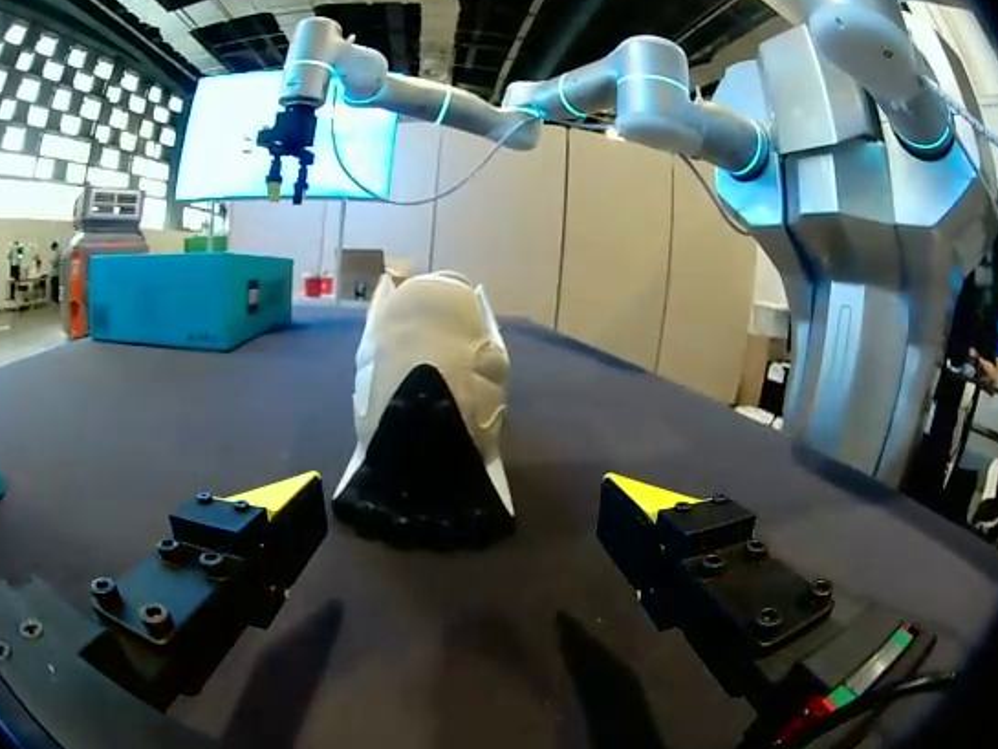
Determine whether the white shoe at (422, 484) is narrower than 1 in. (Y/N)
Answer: N
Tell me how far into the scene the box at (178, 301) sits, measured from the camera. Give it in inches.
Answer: 17.6
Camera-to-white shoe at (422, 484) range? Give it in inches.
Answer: 6.4
